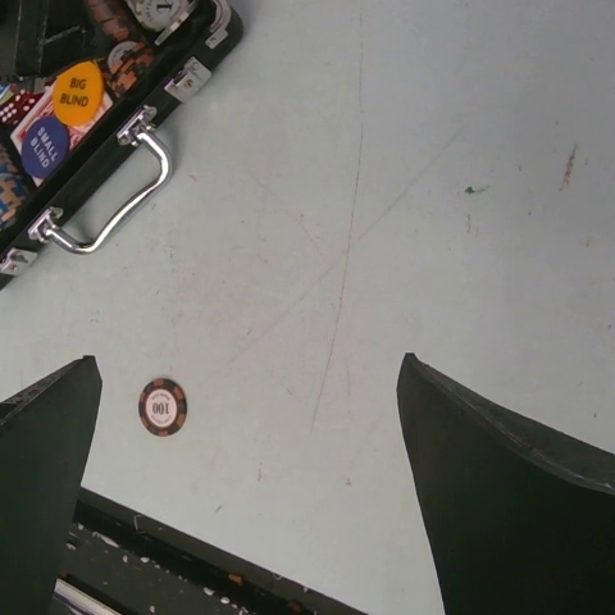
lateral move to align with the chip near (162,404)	6.1 centimetres left
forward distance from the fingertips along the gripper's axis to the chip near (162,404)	11.1 centimetres
